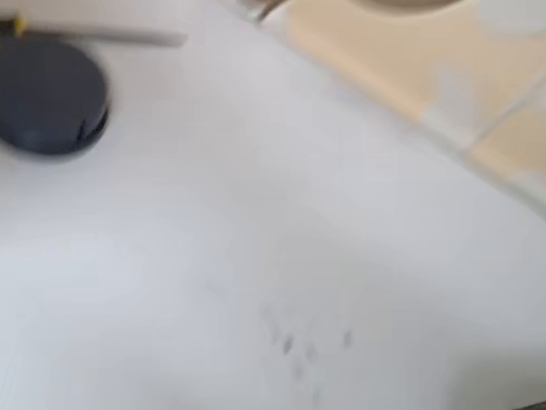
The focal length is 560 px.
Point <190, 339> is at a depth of 12 in.
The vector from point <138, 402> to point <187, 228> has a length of 4 in.
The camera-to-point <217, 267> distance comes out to 13 in.
